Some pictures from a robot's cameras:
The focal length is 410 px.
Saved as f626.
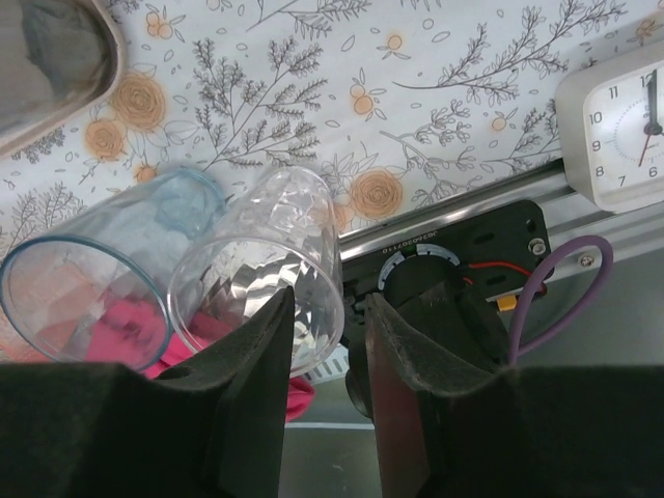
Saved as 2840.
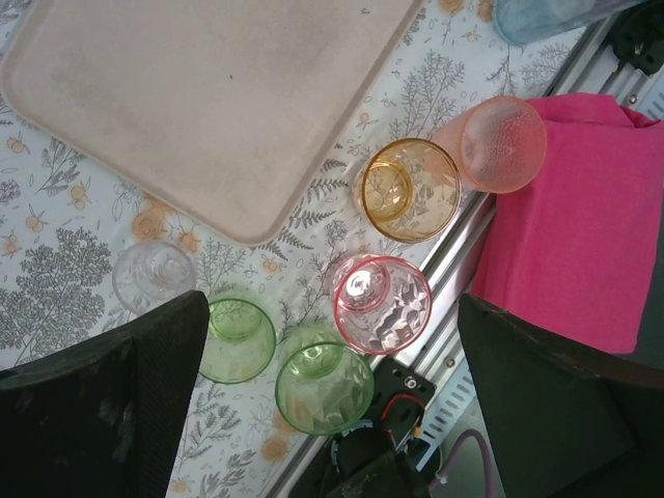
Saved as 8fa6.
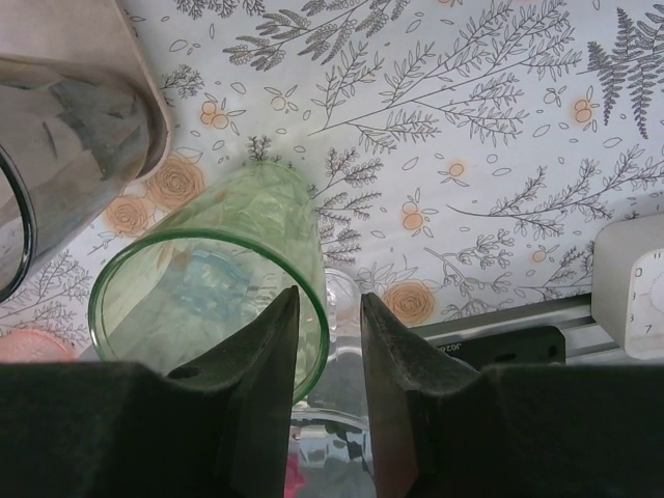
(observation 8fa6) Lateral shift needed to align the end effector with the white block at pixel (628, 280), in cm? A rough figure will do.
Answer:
Estimate: 18 cm to the right.
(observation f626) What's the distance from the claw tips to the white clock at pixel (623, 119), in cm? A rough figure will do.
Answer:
Looks like 22 cm.
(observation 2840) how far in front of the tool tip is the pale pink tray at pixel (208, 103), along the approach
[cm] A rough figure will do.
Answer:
Something like 26 cm.
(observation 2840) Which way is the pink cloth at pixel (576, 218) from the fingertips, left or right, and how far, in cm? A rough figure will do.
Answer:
Just about 24 cm to the right.
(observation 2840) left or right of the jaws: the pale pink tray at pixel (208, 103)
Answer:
Left for the pale pink tray at pixel (208, 103).
